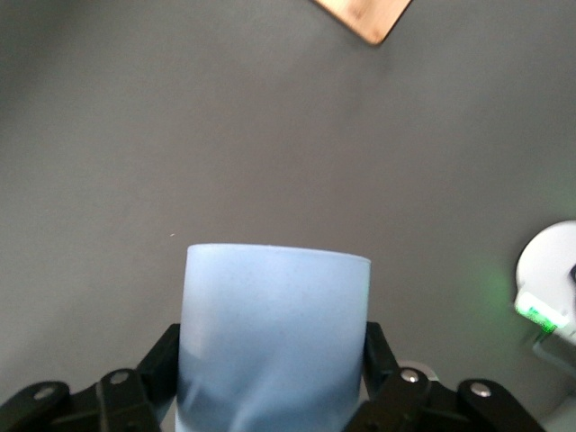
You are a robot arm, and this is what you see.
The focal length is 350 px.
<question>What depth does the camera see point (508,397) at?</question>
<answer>97 mm</answer>
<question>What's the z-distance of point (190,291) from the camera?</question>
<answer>126 mm</answer>
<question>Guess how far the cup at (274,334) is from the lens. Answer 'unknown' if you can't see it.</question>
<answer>110 mm</answer>
